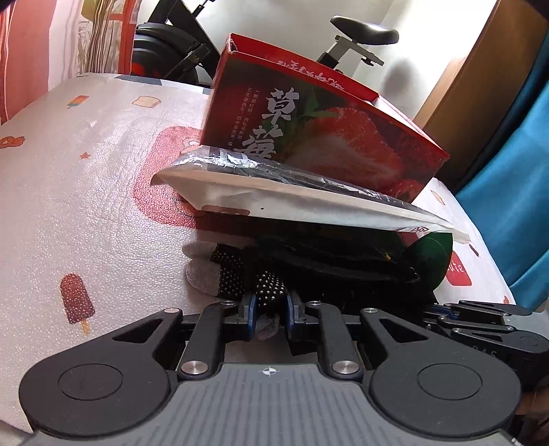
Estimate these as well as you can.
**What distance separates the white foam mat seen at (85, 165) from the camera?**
~20.4cm

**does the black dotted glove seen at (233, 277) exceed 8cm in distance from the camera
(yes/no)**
Yes

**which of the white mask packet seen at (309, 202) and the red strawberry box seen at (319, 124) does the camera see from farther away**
The red strawberry box

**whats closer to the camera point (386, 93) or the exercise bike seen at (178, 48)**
The exercise bike seen at (178, 48)

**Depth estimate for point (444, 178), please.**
~76.5cm

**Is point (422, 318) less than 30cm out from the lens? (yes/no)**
Yes

